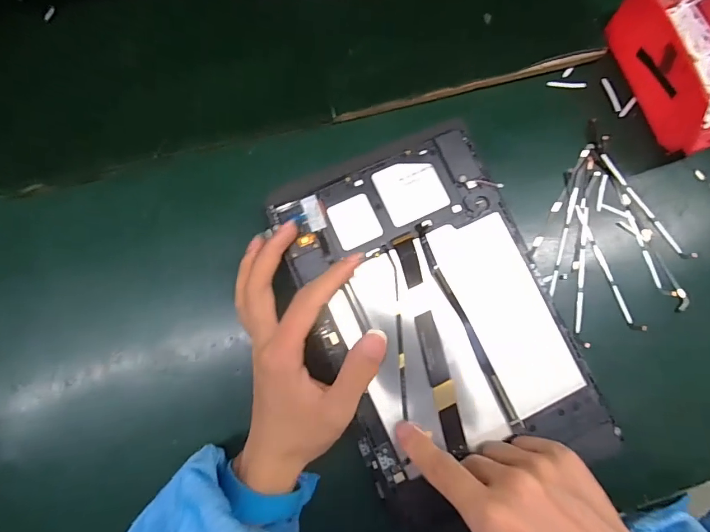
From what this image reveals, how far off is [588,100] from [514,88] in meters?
0.067

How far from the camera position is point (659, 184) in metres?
0.339

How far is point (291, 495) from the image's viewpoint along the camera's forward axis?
0.993ft

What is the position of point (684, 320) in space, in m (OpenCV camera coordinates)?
(0.267, 0.044, 0.323)

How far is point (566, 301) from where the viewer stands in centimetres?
33.2

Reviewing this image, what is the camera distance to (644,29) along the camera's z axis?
311mm

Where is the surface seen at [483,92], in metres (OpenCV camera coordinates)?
(0.109, -0.147, 0.352)

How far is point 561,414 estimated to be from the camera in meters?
0.271

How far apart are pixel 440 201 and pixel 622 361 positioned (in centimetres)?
19.7

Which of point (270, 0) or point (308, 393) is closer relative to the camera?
point (308, 393)

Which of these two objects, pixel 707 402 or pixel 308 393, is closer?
pixel 308 393

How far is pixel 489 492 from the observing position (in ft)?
0.698

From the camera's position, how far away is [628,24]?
325 mm

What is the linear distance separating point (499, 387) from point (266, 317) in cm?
15.5

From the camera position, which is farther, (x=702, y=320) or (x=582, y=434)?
(x=702, y=320)

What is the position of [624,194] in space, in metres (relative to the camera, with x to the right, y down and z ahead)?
(0.227, -0.060, 0.340)

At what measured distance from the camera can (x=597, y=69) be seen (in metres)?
0.357

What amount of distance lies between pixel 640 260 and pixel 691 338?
73mm

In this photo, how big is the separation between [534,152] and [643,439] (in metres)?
0.244

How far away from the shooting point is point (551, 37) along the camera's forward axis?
1.145ft

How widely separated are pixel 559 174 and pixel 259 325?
264 millimetres
